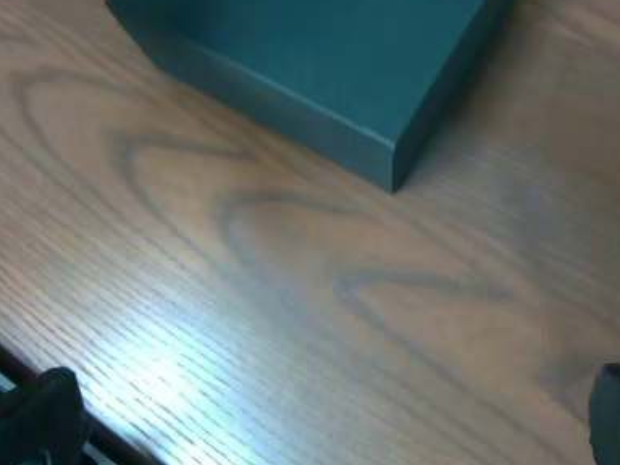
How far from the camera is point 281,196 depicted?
0.361 metres

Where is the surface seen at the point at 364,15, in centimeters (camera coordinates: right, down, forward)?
(3.0, -12.0, 28.4)

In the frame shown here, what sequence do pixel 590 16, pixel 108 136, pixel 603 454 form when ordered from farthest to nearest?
pixel 108 136
pixel 590 16
pixel 603 454

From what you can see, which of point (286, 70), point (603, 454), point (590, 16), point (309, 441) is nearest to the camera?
point (603, 454)

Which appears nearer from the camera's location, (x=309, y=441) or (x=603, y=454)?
(x=603, y=454)

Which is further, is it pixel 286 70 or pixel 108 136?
pixel 108 136

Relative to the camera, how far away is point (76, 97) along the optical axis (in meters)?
0.409

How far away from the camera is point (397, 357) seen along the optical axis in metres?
0.323

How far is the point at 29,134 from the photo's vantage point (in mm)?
409

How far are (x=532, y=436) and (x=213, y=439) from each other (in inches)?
7.52

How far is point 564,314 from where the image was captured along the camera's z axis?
1.021 feet

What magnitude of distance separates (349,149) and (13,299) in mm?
263

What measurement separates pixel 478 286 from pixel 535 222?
0.055 m

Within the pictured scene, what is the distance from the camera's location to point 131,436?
0.342 metres

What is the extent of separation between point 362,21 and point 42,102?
0.894ft

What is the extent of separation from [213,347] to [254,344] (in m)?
0.027

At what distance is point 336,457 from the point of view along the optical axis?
1.041 ft

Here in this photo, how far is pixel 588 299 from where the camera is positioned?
1.018 ft

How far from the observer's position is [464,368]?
1.034 feet

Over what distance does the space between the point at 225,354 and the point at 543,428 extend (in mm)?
197

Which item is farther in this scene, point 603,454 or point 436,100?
point 436,100

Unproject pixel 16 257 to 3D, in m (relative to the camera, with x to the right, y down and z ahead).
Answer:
(-0.212, 0.018, 0.387)

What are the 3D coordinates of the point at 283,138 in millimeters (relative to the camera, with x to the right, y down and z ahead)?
(-18, -67, 370)
